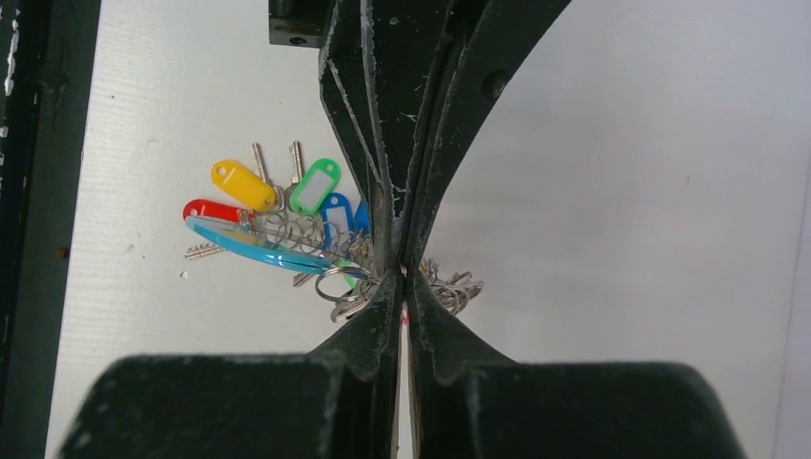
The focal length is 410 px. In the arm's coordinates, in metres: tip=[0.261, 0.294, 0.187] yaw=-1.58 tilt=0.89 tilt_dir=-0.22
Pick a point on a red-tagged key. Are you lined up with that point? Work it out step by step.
Red-tagged key: at (201, 207)
Where the gripper would land if lowered straight down: (346, 244)
Gap right in the image ≈ -0.104 m
Gap up in the image ≈ 0.028 m
Image right, in the arm's axes = (cos(yaw), sin(yaw)) = (cos(-1.58), sin(-1.58)) = (-0.009, -1.000)
Image up, in the arm's axes = (-sin(yaw), cos(yaw)) = (1.000, -0.009)
Move = gap right × image right + gap up × image up = -0.104 × (-0.009, -1.000) + 0.028 × (1.000, -0.009) = (0.029, 0.104) m
Target = tip + move = (0.261, 0.294) + (0.029, 0.104) = (0.290, 0.398) m
Length of the move = √(0.029² + 0.104²) = 0.108 m
Lined up (within 0.02 m)? 0.108 ≥ 0.02, so no
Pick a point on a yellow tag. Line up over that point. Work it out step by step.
Yellow tag: at (234, 179)
Where the gripper would land if lowered straight down: (346, 244)
Gap right in the image ≈ -0.081 m
Gap up in the image ≈ 0.049 m
Image right, in the arm's axes = (cos(yaw), sin(yaw)) = (cos(-1.58), sin(-1.58)) = (-0.009, -1.000)
Image up, in the arm's axes = (-sin(yaw), cos(yaw)) = (1.000, -0.009)
Move = gap right × image right + gap up × image up = -0.081 × (-0.009, -1.000) + 0.049 × (1.000, -0.009) = (0.050, 0.081) m
Target = tip + move = (0.261, 0.294) + (0.050, 0.081) = (0.311, 0.375) m
Length of the move = √(0.050² + 0.081²) = 0.095 m
Lined up before moving (within 0.02 m)? 0.095 ≥ 0.02, so no
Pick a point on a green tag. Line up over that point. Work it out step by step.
Green tag: at (319, 181)
Where the gripper would land if lowered straight down: (346, 244)
Gap right in the image ≈ -0.020 m
Gap up in the image ≈ 0.049 m
Image right, in the arm's axes = (cos(yaw), sin(yaw)) = (cos(-1.58), sin(-1.58)) = (-0.009, -1.000)
Image up, in the arm's axes = (-sin(yaw), cos(yaw)) = (1.000, -0.009)
Move = gap right × image right + gap up × image up = -0.020 × (-0.009, -1.000) + 0.049 × (1.000, -0.009) = (0.049, 0.020) m
Target = tip + move = (0.261, 0.294) + (0.049, 0.020) = (0.310, 0.314) m
Length of the move = √(0.049² + 0.020²) = 0.053 m
Lined up before moving (within 0.02 m)? 0.053 ≥ 0.02, so no
